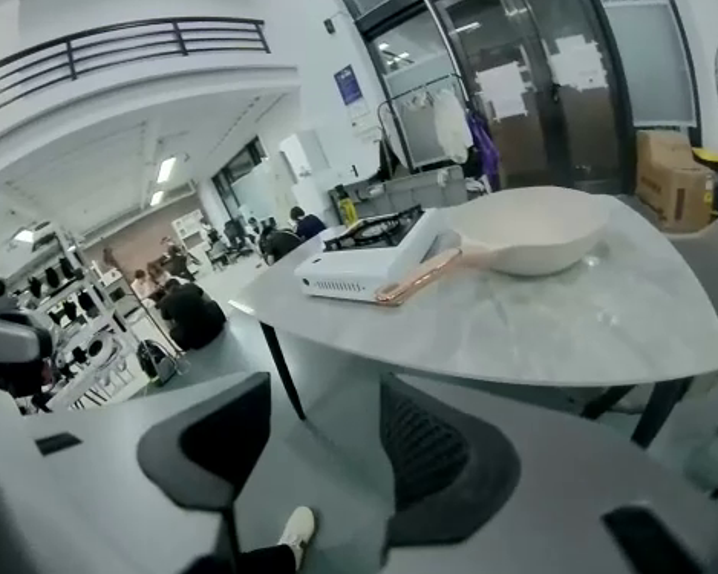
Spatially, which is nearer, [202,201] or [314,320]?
[314,320]

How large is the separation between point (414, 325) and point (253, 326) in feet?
6.54

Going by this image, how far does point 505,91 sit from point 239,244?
489.8cm

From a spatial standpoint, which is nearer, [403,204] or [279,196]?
[403,204]

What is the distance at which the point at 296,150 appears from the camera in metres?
2.87

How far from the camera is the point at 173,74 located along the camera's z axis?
1.30m

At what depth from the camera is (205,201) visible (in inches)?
153.15

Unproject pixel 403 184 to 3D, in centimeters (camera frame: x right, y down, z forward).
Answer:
(50.0, -109.1, 237.0)

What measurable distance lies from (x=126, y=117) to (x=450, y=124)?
323.0 centimetres

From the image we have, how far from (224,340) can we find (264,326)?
1531 millimetres

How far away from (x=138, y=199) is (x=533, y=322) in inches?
220.15

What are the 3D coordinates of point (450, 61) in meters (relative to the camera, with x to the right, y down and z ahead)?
(1.085, -2.341, 1.797)

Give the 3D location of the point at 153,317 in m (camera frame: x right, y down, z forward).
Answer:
(-2.272, 0.401, 2.016)

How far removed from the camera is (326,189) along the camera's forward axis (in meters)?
3.11

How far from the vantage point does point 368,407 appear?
3.450 ft

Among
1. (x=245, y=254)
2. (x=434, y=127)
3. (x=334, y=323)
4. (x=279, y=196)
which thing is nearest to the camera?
(x=334, y=323)

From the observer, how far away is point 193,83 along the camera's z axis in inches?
59.63

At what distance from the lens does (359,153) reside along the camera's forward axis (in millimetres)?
2768

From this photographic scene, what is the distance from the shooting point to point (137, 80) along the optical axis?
1.06 metres

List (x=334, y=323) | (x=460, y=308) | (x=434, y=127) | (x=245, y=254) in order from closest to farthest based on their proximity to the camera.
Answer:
(x=460, y=308)
(x=334, y=323)
(x=434, y=127)
(x=245, y=254)

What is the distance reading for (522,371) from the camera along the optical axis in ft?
0.82

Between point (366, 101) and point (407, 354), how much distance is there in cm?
300.2

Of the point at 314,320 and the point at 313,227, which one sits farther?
the point at 313,227
